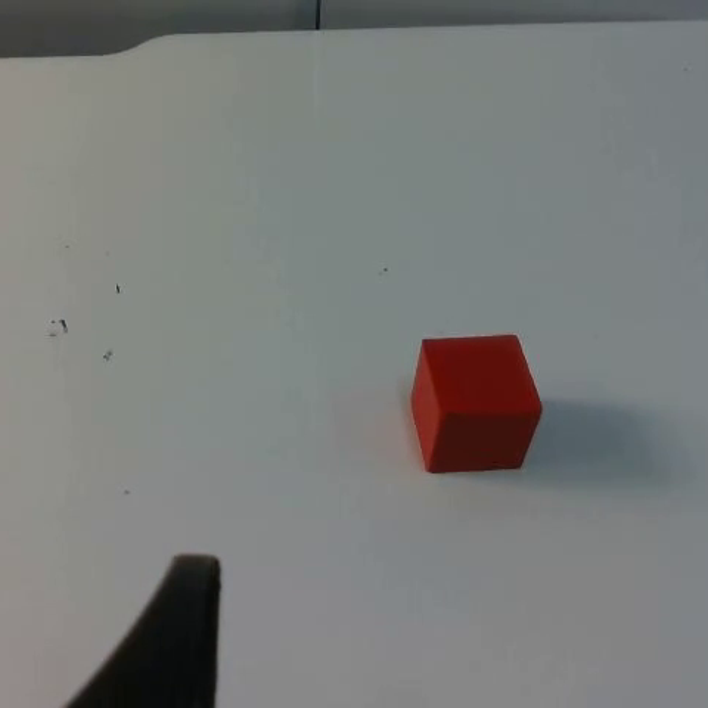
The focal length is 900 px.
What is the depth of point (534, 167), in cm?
63.9
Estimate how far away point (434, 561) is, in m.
0.436
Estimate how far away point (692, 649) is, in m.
0.406
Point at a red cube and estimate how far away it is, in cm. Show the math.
Pixel: (474, 397)
Edge pixels: (472, 336), (479, 469)
Size in pixels = √((479 - 472)² + (469 - 336)²) = 133 px
True size ≈ 6.9 cm
Distance = focal length × true size / size in pixels = 900 × 6.9 / 133 = 46.7 cm
